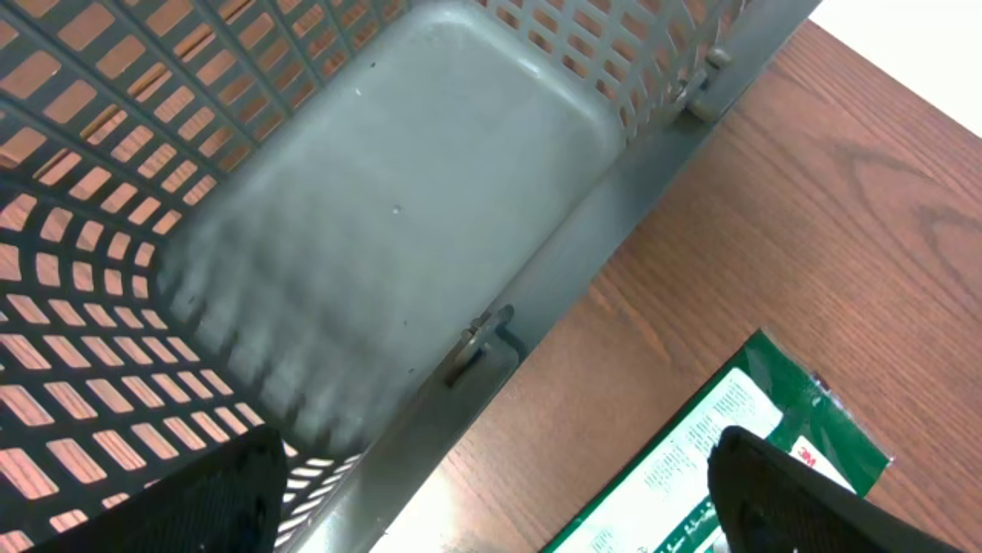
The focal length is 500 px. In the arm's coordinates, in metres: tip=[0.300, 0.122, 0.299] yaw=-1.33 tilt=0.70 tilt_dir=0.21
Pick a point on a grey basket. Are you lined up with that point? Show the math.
Grey basket: pixel (401, 231)
Where the gripper would land if lowered vertically: (481, 412)
Error right in the image ~ -0.069 m
Error up in the image ~ 0.145 m
Image right, in the arm's axes = (cos(yaw), sin(yaw)) = (cos(-1.33), sin(-1.33)) = (0.238, -0.971)
Image up, in the arm's axes = (-sin(yaw), cos(yaw)) = (0.971, 0.238)
Move = error right * image right + error up * image up = -0.069 * (0.238, -0.971) + 0.145 * (0.971, 0.238) = (0.124, 0.102) m
New position = tip + move = (0.300, 0.122) + (0.124, 0.102) = (0.424, 0.224) m
Distance to move = sqrt(0.124**2 + 0.102**2) = 0.161 m
Lined up (within 0.02 m)? 0.161 >= 0.02, so no
